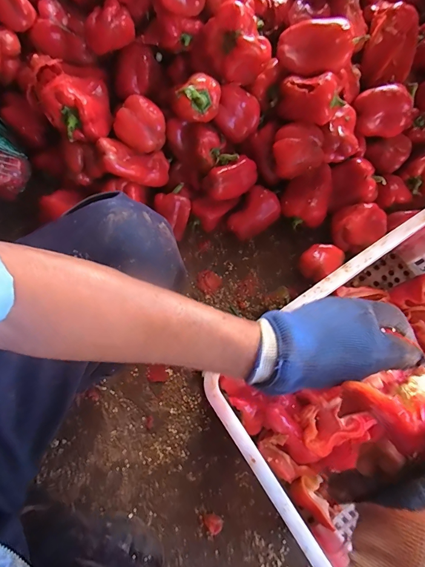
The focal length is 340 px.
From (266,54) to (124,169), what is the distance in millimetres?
318

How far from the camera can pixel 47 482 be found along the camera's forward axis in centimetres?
61.6

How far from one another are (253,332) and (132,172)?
44.7 centimetres

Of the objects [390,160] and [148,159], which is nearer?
[148,159]

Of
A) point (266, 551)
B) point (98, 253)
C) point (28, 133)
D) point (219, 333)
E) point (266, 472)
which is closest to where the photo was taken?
point (219, 333)

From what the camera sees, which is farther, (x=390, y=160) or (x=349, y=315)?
(x=390, y=160)

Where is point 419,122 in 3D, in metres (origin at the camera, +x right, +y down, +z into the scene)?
(0.441, -0.343, 0.734)

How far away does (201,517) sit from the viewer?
60.0 cm

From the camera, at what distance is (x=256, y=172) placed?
684 mm

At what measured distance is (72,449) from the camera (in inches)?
24.75

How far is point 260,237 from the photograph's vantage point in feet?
2.387

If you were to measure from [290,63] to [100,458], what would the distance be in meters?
0.786

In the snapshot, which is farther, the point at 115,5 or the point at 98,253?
the point at 115,5

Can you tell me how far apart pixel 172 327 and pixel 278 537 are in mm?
537

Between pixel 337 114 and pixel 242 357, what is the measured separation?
573 millimetres

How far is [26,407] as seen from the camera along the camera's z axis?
0.355 meters

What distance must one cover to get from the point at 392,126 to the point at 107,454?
2.724 ft

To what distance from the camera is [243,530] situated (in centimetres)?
59.4

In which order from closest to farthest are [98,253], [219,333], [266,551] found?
[219,333], [98,253], [266,551]

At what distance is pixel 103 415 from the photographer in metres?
0.641

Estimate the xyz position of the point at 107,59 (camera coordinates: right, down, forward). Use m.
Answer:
(-0.197, -0.422, 0.647)

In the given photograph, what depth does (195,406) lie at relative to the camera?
64.6cm

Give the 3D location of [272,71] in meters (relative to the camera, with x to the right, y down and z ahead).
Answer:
(0.111, -0.392, 0.637)
